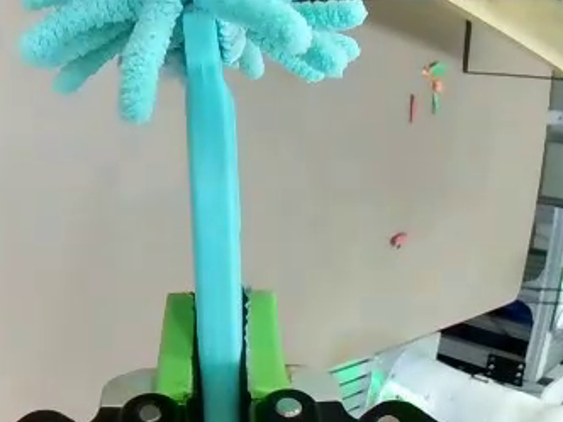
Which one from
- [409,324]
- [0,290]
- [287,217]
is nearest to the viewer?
[0,290]

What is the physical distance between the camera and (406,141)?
73.6cm

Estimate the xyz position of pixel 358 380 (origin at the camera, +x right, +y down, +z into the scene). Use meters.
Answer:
(0.139, 0.296, 1.050)

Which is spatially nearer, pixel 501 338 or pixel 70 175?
pixel 70 175

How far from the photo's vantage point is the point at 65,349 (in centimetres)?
44.2

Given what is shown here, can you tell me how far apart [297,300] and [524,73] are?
0.634 metres

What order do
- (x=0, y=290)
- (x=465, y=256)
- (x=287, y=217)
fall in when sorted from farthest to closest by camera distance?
(x=465, y=256), (x=287, y=217), (x=0, y=290)

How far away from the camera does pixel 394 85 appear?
27.41 inches

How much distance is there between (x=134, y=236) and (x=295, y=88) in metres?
0.213

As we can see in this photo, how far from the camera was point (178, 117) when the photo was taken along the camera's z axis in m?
0.480

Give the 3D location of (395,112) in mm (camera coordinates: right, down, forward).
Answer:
(136, -113, 710)

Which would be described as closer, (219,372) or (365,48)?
(219,372)

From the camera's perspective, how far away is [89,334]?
45.6 centimetres

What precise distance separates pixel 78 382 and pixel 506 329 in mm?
2357

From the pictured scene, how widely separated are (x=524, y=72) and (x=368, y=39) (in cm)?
49.0

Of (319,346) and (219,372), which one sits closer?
(219,372)

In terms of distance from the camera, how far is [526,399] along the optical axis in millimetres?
979

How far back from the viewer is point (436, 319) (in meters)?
0.894

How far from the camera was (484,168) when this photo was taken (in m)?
0.923

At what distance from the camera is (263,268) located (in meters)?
0.588

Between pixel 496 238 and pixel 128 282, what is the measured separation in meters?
0.723

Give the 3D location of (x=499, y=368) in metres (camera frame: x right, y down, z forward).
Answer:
(0.807, 0.578, 2.127)

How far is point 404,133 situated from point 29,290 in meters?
0.480
